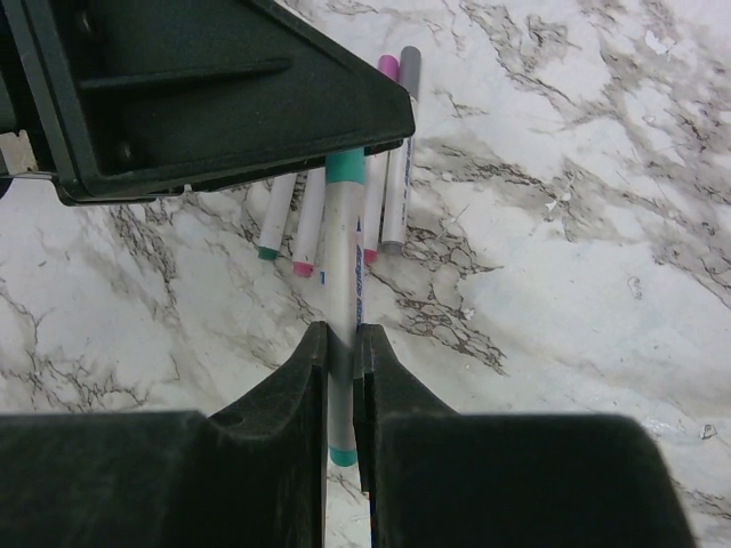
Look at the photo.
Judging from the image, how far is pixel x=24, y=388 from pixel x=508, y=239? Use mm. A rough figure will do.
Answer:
322 mm
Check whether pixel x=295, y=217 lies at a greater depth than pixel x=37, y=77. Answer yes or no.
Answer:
yes
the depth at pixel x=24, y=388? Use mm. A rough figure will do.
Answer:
293 mm
